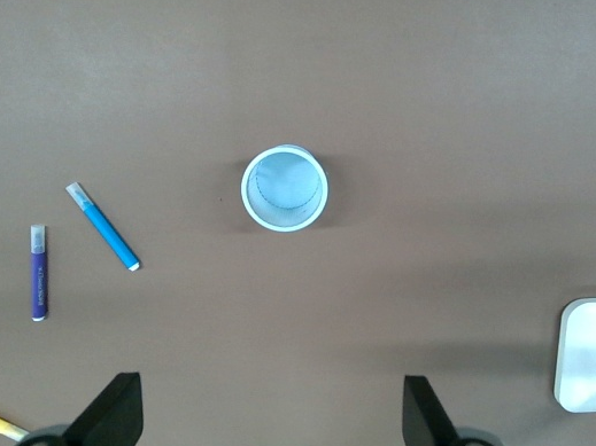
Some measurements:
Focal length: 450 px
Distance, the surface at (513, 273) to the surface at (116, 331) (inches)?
21 inches

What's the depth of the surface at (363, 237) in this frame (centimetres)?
58 centimetres

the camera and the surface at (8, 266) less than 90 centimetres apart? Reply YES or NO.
YES

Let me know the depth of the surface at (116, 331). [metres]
0.61 metres

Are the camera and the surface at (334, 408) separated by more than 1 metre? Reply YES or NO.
NO

